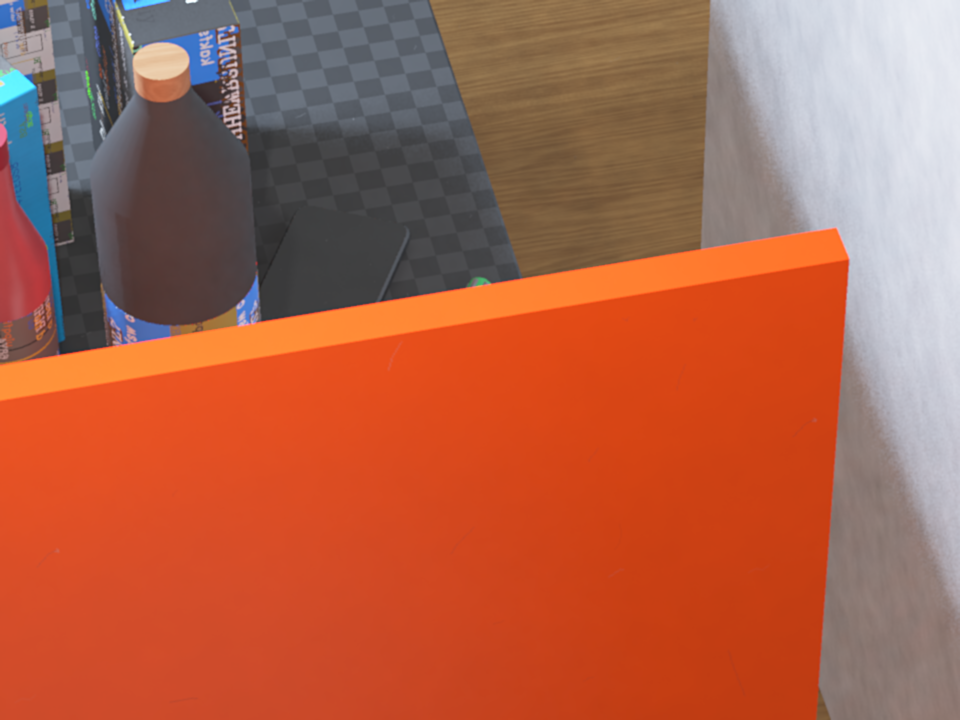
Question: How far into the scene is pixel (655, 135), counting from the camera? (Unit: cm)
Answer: 385

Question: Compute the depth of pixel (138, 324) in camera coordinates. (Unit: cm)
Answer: 234

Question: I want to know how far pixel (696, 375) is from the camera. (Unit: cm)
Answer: 182

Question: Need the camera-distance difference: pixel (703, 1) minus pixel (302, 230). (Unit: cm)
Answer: 139

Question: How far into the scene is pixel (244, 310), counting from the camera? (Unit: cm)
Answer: 235

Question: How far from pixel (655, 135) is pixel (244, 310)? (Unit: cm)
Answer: 154

